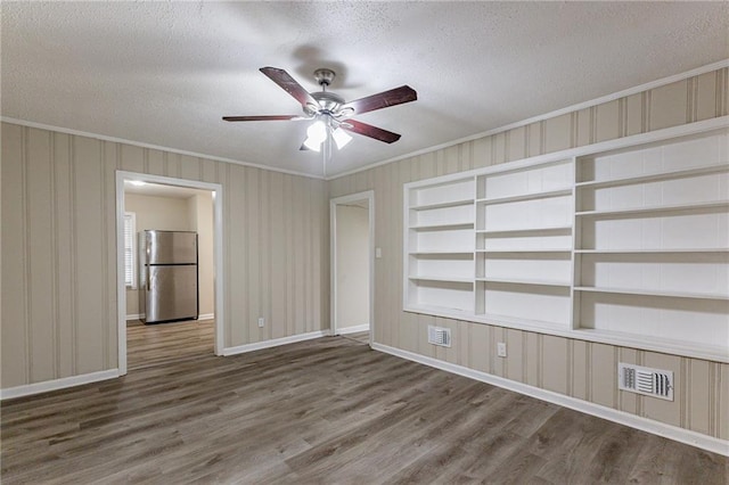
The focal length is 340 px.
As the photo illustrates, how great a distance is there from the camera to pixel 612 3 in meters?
1.70

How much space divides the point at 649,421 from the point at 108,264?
4.93 m

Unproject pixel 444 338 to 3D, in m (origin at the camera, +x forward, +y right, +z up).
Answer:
(3.76, 0.88, -1.05)

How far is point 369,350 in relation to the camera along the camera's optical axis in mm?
4508

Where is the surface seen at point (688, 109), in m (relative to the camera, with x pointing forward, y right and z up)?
(2.35, 2.21, 0.90)

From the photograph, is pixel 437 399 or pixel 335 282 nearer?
pixel 437 399

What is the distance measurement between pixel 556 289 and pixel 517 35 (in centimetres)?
215

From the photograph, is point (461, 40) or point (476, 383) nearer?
point (461, 40)

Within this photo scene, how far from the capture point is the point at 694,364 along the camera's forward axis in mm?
2293

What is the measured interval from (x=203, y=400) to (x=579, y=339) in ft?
10.6

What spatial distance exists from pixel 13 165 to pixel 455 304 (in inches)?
177

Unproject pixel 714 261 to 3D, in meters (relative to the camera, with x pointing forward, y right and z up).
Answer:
(2.32, 2.36, -0.13)

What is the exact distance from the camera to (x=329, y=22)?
1.80 m

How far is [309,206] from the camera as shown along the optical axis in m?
5.18

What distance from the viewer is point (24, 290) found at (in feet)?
10.3

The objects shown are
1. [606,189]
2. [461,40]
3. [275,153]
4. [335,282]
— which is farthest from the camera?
[335,282]

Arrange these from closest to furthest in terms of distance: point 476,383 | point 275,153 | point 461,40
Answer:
point 461,40, point 476,383, point 275,153

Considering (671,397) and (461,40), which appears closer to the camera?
(461,40)

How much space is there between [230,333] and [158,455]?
87.9 inches

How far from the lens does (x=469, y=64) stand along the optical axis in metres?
2.21

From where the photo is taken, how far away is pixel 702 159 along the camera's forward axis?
7.72 ft

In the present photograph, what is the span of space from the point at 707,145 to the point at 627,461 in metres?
2.14

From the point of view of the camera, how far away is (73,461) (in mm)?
2141
